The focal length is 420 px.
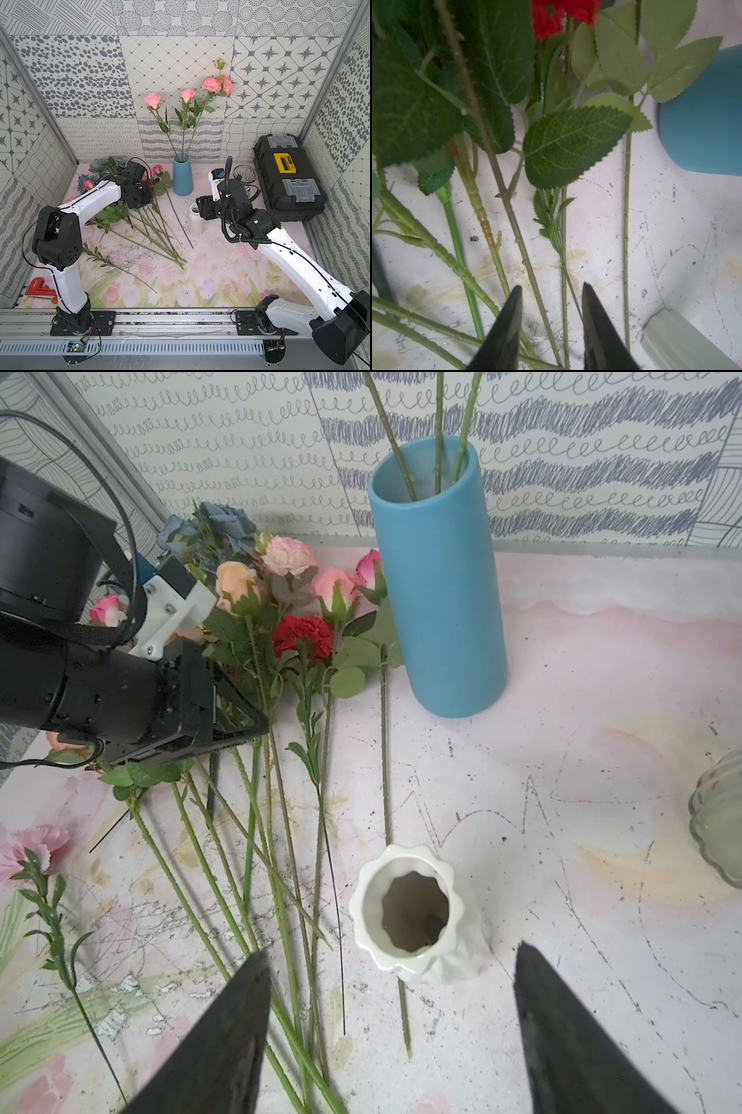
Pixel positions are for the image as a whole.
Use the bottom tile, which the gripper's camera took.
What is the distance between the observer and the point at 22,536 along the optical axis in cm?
20.0

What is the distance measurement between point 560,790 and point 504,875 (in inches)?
3.37

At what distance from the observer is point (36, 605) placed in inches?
8.35

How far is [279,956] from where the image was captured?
37.0 cm

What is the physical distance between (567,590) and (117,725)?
0.442 metres

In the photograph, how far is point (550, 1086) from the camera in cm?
7.7

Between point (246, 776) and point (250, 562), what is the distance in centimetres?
26.7

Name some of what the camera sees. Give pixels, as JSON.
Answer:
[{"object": "small white ribbed vase", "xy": [448, 966]}]

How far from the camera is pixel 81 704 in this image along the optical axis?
0.247 metres

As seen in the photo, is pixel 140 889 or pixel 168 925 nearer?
pixel 168 925

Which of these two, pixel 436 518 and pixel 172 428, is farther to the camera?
pixel 172 428

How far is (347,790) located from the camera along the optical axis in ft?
1.384

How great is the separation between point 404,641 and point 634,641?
234mm

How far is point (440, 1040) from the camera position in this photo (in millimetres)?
309

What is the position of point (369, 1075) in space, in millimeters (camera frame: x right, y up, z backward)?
(0, -230, -313)

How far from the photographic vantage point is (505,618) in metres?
0.455

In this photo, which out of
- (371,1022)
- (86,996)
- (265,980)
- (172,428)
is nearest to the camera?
(265,980)

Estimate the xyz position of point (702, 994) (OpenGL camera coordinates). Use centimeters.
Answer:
(22.4, -15.8, -27.3)
